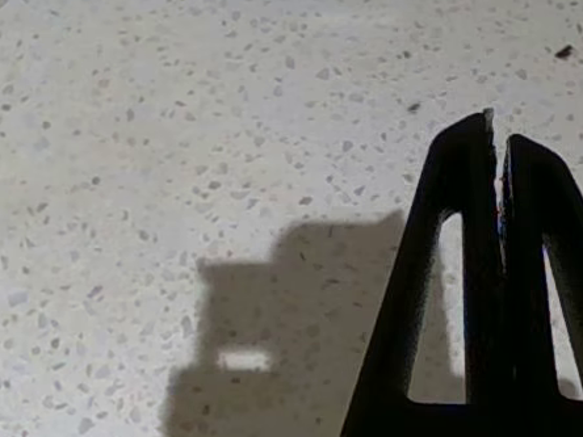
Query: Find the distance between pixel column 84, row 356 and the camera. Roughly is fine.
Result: 0.27 m.
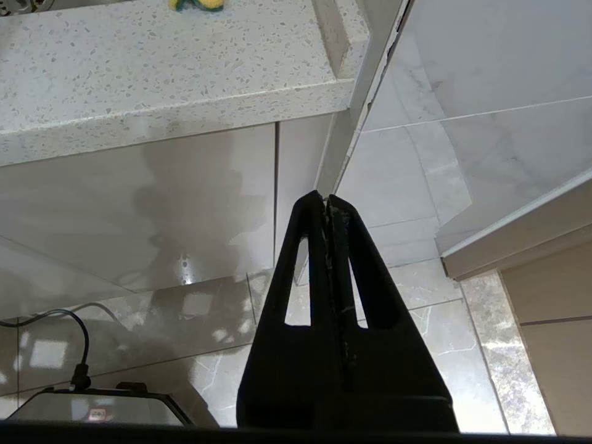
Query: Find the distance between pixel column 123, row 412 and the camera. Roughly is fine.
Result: 0.75 m.
